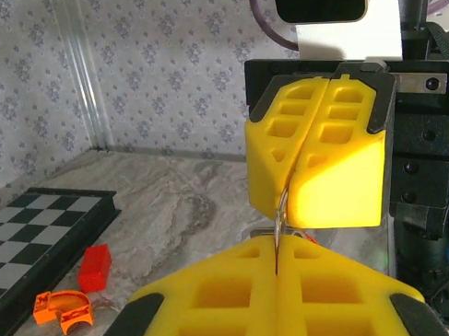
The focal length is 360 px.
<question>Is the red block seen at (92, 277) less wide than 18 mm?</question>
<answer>no</answer>
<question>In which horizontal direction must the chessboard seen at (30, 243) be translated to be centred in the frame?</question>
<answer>right</answer>
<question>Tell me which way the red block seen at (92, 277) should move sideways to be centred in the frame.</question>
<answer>right</answer>
